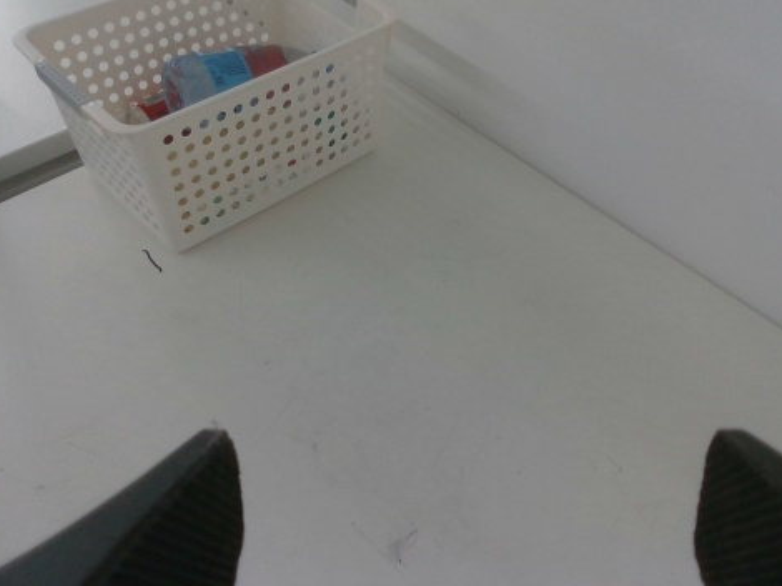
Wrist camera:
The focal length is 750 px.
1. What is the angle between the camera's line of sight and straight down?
About 41 deg
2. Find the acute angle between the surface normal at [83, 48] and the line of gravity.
About 90 deg
